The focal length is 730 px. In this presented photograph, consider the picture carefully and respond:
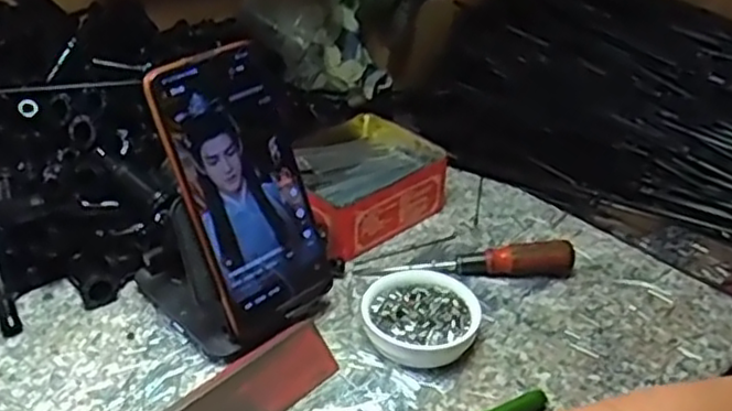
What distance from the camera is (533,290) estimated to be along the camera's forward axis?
1.707ft

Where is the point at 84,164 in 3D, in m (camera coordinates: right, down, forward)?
(-0.195, -0.028, 0.504)

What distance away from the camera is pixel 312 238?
0.471 m

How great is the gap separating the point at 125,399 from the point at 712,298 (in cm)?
39.8

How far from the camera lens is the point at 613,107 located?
2.178ft

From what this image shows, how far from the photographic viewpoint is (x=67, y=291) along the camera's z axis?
0.505m

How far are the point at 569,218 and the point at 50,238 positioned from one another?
391 millimetres

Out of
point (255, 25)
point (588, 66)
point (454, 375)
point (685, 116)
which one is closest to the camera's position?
point (454, 375)

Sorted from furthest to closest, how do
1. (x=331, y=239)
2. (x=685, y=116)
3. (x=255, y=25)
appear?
(x=255, y=25), (x=685, y=116), (x=331, y=239)

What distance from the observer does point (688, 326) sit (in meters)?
0.495

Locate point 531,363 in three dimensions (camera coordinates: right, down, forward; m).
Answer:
(0.104, 0.099, 0.462)

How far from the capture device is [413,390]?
437 millimetres

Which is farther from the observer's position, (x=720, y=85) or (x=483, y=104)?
(x=483, y=104)

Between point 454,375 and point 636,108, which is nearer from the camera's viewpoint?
point 454,375

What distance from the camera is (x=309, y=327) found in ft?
1.478

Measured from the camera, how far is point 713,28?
0.714m

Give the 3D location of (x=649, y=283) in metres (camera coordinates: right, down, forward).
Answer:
(0.203, 0.057, 0.533)

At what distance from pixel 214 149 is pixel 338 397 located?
0.163 m

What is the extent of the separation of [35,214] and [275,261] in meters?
0.166

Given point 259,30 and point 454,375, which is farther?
point 259,30

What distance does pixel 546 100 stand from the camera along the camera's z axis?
695 mm

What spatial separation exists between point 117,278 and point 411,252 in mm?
214

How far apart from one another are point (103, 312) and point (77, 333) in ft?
0.075
